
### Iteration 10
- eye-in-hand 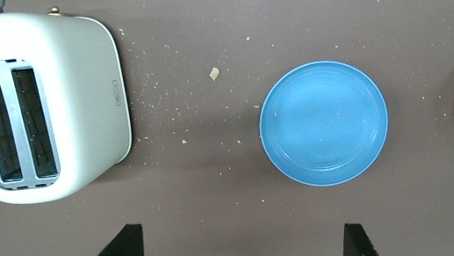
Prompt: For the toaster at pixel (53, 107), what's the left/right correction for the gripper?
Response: Left by 22.9 centimetres

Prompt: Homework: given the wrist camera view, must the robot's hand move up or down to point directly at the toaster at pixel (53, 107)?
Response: Up


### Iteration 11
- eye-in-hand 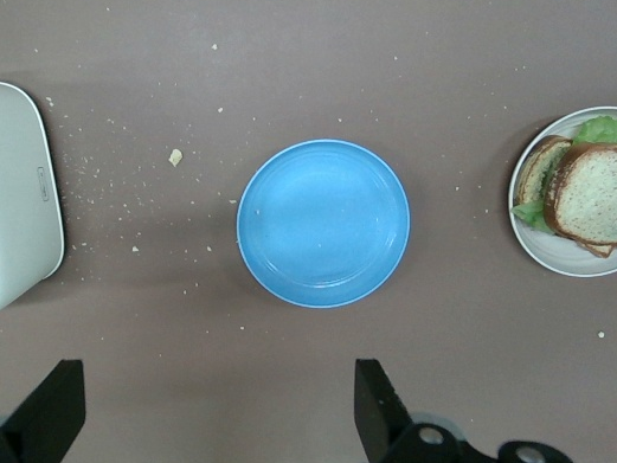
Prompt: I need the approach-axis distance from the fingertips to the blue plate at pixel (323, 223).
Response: 38.2 centimetres

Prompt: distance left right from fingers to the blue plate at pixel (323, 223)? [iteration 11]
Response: Right by 9.7 centimetres

